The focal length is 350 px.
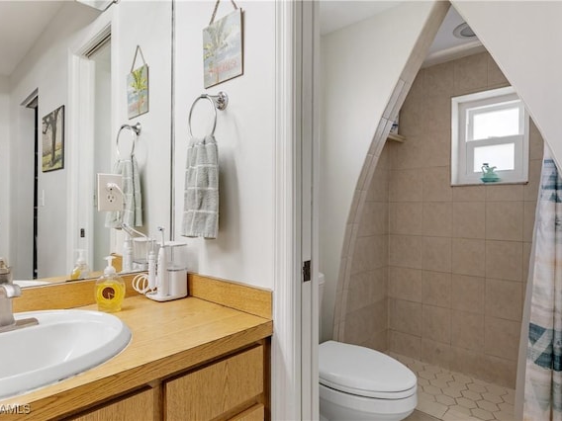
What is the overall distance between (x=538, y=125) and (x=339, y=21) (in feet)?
4.18

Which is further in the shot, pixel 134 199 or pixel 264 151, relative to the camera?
pixel 134 199

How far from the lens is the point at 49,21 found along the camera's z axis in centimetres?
112

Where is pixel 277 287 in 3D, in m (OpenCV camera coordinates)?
(-0.01, 0.22, 1.00)

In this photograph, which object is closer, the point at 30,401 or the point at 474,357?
the point at 30,401

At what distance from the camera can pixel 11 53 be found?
1043mm

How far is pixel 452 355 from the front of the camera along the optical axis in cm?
251

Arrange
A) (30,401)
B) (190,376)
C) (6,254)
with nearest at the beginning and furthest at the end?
(30,401) → (190,376) → (6,254)

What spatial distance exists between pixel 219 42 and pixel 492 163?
6.90ft

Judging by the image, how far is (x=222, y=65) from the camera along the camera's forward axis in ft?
3.82

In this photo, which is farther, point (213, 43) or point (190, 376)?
point (213, 43)

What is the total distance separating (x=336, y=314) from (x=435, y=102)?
5.53 feet

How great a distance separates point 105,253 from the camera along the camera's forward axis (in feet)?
3.99

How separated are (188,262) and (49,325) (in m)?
0.49

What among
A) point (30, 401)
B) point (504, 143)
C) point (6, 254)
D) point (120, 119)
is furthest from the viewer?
point (504, 143)

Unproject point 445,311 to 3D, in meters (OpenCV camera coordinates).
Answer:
(1.18, 0.73, 2.56)

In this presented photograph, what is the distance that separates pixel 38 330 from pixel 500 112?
280 centimetres

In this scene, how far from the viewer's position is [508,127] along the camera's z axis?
7.88 ft

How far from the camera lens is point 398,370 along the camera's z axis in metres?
1.55

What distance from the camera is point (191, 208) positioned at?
1132 millimetres

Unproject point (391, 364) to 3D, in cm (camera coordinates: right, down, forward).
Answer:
(50, 70, 161)

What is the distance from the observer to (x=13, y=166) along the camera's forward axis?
106 centimetres

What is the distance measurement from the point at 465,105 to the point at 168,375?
261 centimetres
